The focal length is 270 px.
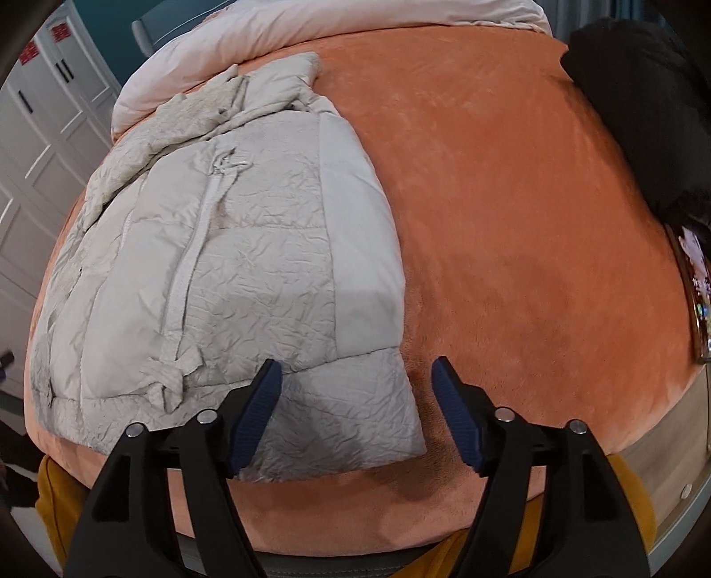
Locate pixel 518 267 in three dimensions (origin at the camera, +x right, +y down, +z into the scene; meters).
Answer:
(0.099, -0.013, 0.146)

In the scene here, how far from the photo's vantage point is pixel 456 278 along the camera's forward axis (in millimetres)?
151

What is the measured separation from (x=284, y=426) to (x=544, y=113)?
0.380m

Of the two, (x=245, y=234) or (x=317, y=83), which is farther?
(x=317, y=83)

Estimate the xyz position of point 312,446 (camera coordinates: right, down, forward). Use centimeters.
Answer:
(-1.8, 6.6, 10.0)

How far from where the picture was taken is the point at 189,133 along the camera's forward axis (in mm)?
247

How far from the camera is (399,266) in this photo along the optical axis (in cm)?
13.5

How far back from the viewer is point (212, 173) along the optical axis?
0.196 metres

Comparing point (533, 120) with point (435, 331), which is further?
point (533, 120)

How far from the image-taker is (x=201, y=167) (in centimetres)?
20.1

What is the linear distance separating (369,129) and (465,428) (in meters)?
0.258

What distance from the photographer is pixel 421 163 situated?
198 mm

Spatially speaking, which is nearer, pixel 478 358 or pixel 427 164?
pixel 478 358

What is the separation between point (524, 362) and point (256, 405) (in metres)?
0.130

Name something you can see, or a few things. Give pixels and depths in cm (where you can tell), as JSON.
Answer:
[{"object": "orange bed cover", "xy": [511, 222], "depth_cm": 15.9}, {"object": "black garment", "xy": [645, 98]}, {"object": "phone", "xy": [698, 285]}]

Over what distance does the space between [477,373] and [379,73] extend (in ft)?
1.341

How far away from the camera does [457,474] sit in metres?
0.106

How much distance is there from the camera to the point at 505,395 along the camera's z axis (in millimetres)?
118
